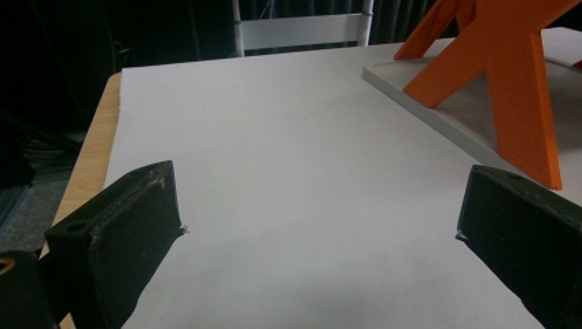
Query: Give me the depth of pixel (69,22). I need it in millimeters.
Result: 1128
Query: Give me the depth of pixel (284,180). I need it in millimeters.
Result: 197
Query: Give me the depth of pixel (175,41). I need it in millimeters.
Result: 1644
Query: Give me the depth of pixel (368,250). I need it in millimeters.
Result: 154
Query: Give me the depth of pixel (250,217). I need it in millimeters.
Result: 171
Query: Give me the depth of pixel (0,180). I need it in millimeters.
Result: 1120
